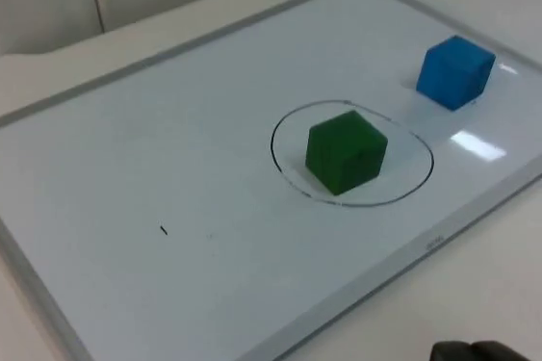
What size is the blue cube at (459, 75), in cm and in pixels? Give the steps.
Actual span ≈ 6.8 cm
Edges: (425, 58), (483, 87)
Apparent span = sqrt((483 - 425)^2 + (87 - 58)^2) = 65 px
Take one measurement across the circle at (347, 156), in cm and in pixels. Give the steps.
Actual span ≈ 15.5 cm
Edges: (275, 127), (422, 186)
Apparent span = sqrt((422 - 275)^2 + (186 - 127)^2) = 158 px
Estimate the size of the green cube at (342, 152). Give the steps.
Actual span ≈ 7.0 cm
Edges: (309, 168), (382, 134)
Apparent span = sqrt((382 - 309)^2 + (168 - 134)^2) = 81 px
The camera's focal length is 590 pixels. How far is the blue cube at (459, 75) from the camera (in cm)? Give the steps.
Depth = focal length * actual span / apparent span = 590 * 6.8 / 65 = 61.7 cm
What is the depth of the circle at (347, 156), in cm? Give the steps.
Depth = focal length * actual span / apparent span = 590 * 15.5 / 158 = 57.9 cm
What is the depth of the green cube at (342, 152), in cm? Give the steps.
Depth = focal length * actual span / apparent span = 590 * 7.0 / 81 = 51.0 cm
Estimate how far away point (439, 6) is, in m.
0.762
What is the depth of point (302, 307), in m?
0.455
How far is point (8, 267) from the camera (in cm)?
48.9
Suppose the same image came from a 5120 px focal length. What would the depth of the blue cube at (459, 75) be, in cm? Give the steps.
Depth = focal length * actual span / apparent span = 5120 * 6.8 / 65 = 535.6 cm
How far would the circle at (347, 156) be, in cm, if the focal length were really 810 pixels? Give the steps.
Depth = focal length * actual span / apparent span = 810 * 15.5 / 158 = 79.5 cm
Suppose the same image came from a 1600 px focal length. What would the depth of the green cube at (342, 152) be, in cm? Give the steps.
Depth = focal length * actual span / apparent span = 1600 * 7.0 / 81 = 138.3 cm
